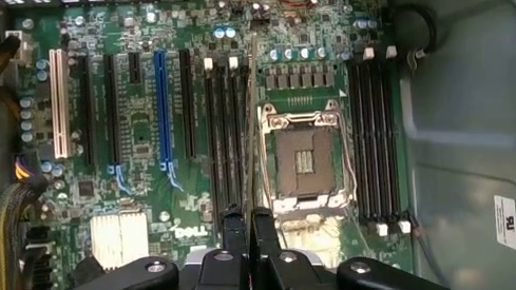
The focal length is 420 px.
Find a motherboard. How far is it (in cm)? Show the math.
Location: (145, 97)
Endpoints: (21, 147), (400, 117)
Size in the image = √((400 - 21)² + (147 - 117)²) = 380 px
True size ≈ 32.1 cm
Depth = focal length · true size / size in the image = 420 · 32.1 / 380 = 35.5 cm
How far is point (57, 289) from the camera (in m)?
0.33
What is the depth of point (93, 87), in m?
0.34
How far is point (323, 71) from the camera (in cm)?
35.7
